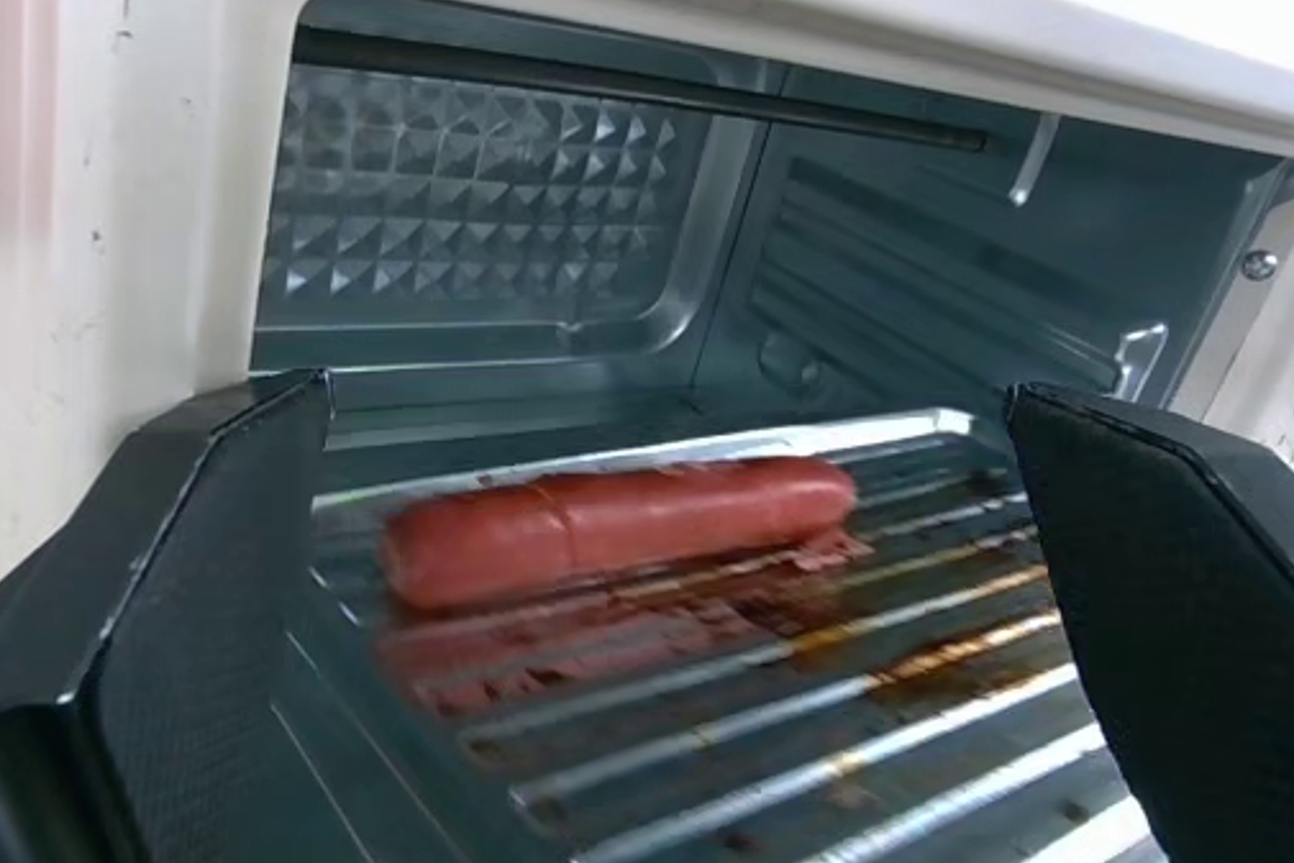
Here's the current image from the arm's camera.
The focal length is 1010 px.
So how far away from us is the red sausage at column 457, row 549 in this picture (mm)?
Approx. 197 millimetres
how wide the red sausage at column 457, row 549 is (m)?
Approx. 0.021 metres
